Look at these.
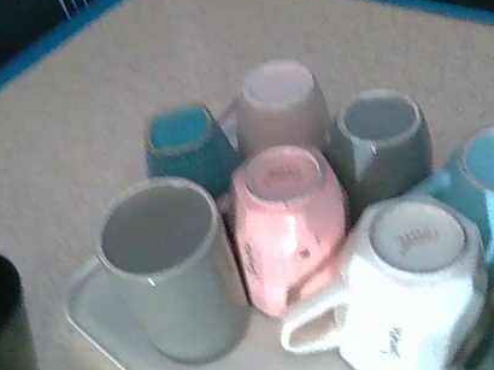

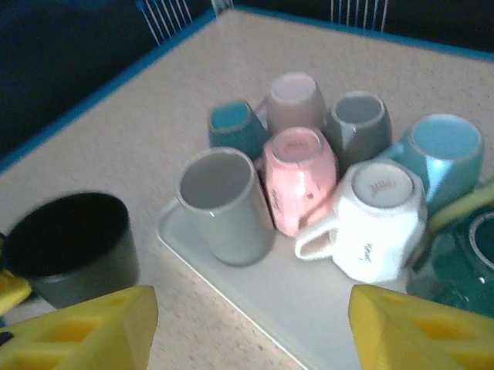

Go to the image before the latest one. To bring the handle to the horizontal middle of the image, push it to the left.
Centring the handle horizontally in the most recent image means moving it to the left.
